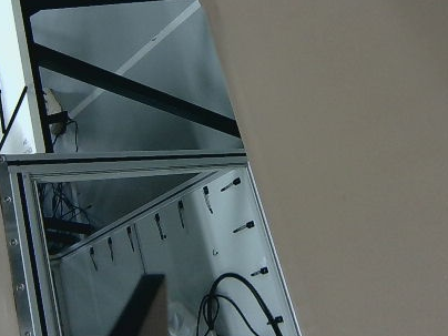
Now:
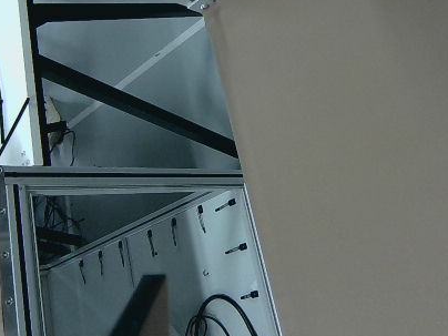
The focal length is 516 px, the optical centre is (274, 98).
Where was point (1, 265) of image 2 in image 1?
[10, 254]
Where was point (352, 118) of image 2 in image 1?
[350, 80]
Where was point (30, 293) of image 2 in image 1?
[41, 278]
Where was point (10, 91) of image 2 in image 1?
[8, 81]
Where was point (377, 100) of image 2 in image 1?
[375, 60]
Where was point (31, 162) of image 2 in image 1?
[33, 150]
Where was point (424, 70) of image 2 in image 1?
[421, 26]
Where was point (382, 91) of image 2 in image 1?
[379, 51]
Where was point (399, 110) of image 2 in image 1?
[398, 69]
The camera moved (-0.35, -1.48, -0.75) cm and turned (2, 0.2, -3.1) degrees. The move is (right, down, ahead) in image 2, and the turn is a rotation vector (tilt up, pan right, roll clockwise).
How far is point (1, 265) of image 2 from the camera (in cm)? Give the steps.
Same point in image 1: (10, 254)
Lens distortion: small
Without the rotation = (10, 254) rotated by (-2, -0.2, 3.1) degrees = (-4, 259)
Disparity in y = 259 - 265 = -6 px, too small to triangulate
Estimated depth ~ 86.3 cm
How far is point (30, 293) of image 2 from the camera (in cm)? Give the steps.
Same point in image 1: (41, 278)
Lens distortion: small
Without the rotation = (41, 278) rotated by (-2, -0.2, 3.1) degrees = (26, 286)
Disparity in y = 286 - 293 = -7 px, too small to triangulate
Estimated depth ~ 86.4 cm
